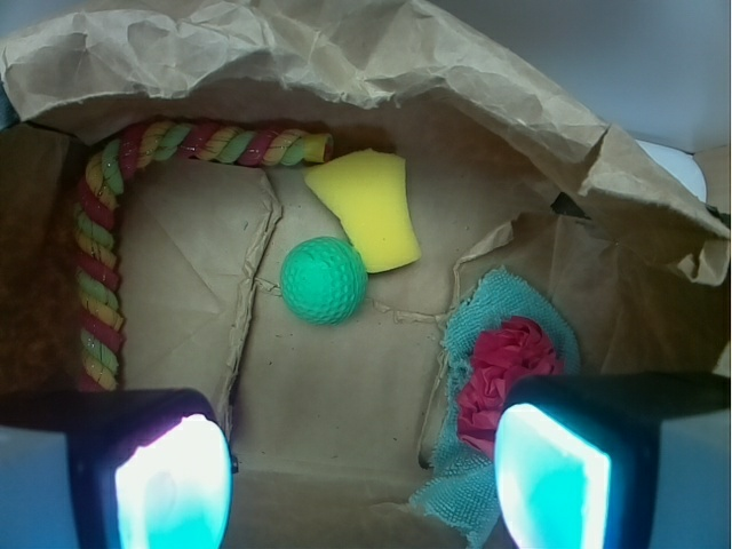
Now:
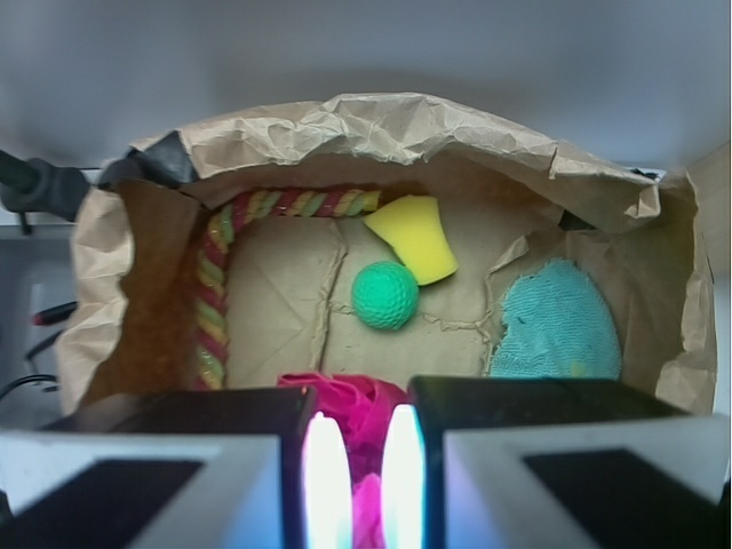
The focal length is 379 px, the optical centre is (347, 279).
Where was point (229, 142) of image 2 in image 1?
[64, 54]
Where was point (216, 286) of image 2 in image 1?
[102, 253]
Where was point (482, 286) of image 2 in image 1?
[448, 274]
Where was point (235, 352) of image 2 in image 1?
[133, 336]
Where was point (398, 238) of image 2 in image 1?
[348, 209]
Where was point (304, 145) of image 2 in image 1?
[196, 65]
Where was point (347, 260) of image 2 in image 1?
[281, 226]
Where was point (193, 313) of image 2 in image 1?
[75, 286]
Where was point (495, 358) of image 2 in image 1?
[455, 363]
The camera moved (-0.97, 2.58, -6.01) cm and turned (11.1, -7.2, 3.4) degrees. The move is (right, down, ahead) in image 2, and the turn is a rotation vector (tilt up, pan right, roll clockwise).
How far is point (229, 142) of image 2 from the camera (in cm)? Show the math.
Same point in image 1: (64, 54)
Lens distortion: too large to triangulate
Depth by eye: about 16.5 cm
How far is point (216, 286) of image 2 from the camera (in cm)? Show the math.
Same point in image 1: (102, 253)
Lens distortion: too large to triangulate
Depth by eye: about 26.4 cm
